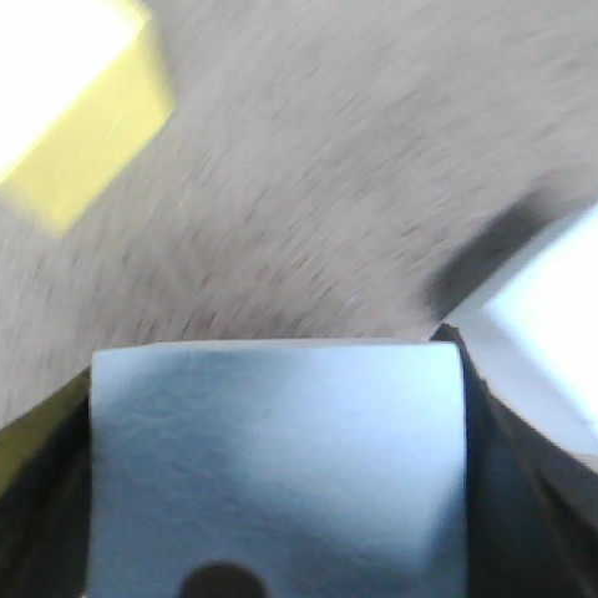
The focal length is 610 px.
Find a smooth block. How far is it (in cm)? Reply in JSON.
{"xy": [295, 464], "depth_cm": 9.0}
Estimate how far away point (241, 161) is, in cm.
25.7
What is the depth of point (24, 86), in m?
0.196
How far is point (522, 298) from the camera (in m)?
0.185
